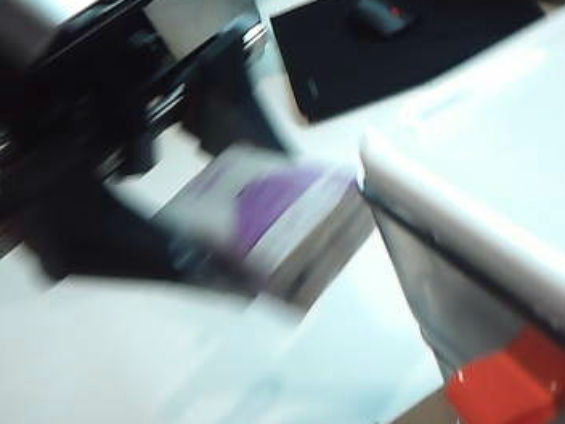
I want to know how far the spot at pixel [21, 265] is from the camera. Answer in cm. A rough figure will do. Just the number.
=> 74
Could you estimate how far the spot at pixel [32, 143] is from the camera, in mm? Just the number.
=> 287
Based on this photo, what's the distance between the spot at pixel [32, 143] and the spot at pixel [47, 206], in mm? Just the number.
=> 33
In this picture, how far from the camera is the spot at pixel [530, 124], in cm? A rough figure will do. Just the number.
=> 15
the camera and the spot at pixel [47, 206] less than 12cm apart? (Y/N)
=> N
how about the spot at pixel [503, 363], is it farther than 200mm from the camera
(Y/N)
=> N
